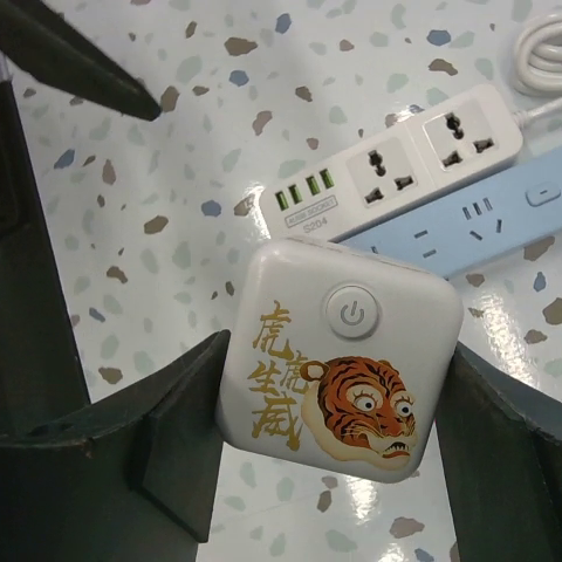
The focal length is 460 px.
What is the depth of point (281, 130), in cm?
32.8
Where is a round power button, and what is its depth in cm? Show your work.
Position in the image: (351, 307)
Edge pixels: (327, 312), (378, 312)
Size in the image = 378 − 327 = 51 px
Real size ≈ 1.2 cm
Distance from the camera = focal length × real size / size in the image = 460 × 1.2 / 51 = 10.8 cm
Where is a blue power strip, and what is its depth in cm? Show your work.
Position in the image: (549, 193)
Edge pixels: (469, 187), (498, 256)
Size in the image = √((498 − 469)² + (256 − 187)²) = 75 px
Real size ≈ 4.3 cm
Distance from the camera = focal length × real size / size in the image = 460 × 4.3 / 75 = 26.4 cm
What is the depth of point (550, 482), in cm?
6.4
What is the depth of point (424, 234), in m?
0.27
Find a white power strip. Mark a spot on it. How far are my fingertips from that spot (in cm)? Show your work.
Where the fingertips would meet: at (331, 343), depth ≈ 14.9 cm
White power strip: at (463, 139), depth ≈ 26.6 cm
Ahead = object depth − fingertip depth = 26.6 − 14.9 = 11.7 cm
Right of the fingertips ≈ 7.5 cm
Down from the fingertips ≈ -10.4 cm
Straight-line distance = √(ahead² + right² + down²) = √(11.7² + 7.5² + (-10.4)²) = 17.4 cm
